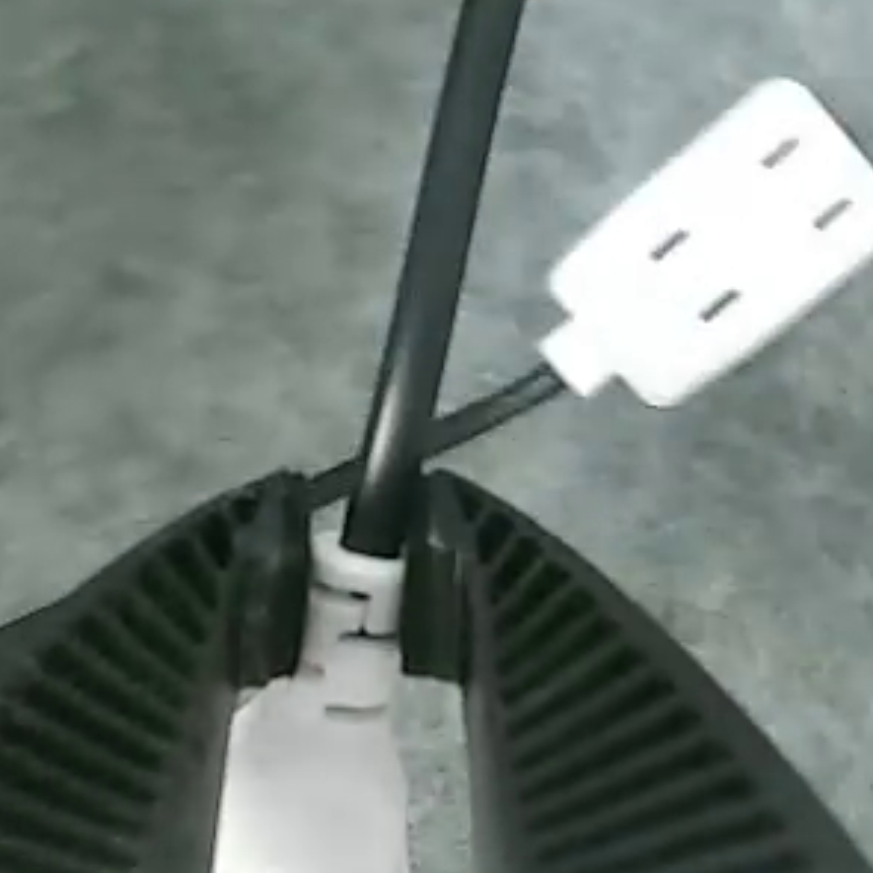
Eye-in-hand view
The span of the white plug at [770, 208] along its longest direction is 2 inches.
The z-distance from the camera to the white plug at [770, 208] is 8 inches.
